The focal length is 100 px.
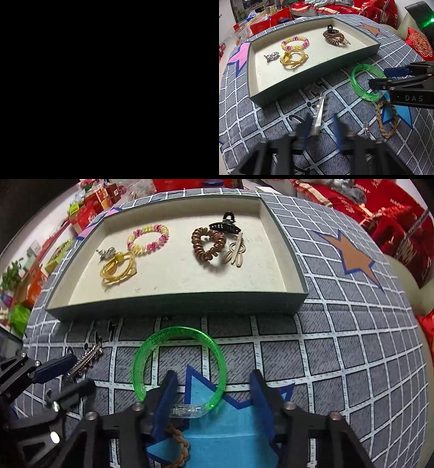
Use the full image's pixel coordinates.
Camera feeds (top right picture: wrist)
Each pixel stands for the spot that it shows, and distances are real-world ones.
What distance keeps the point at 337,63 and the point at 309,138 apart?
0.404 ft

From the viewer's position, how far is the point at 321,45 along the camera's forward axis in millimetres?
217

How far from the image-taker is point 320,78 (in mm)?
164

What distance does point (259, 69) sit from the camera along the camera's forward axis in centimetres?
17.3

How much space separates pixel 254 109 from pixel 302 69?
0.114m

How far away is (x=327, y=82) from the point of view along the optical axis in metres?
0.161

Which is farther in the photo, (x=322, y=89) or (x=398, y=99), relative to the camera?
(x=322, y=89)

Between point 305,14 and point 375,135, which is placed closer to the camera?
point 375,135

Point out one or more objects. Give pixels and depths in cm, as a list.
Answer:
- quilted bench [266,114]: 12.3 cm
- silver hair clip [319,117]: 12.3 cm
- tray [315,72]: 14.2 cm

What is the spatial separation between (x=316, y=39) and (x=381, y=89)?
0.200m

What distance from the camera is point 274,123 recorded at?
11.6 centimetres

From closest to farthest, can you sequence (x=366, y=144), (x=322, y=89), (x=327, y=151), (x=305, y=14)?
(x=366, y=144) < (x=327, y=151) < (x=322, y=89) < (x=305, y=14)

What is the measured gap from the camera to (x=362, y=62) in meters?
0.196

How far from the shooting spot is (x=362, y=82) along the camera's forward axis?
16.7 centimetres

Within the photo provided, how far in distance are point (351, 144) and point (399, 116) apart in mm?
124

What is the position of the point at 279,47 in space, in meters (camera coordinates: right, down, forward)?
(-0.125, -0.109, 0.216)

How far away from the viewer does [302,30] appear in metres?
0.265

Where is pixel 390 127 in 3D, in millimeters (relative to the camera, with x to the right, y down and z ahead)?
(106, 64, 121)
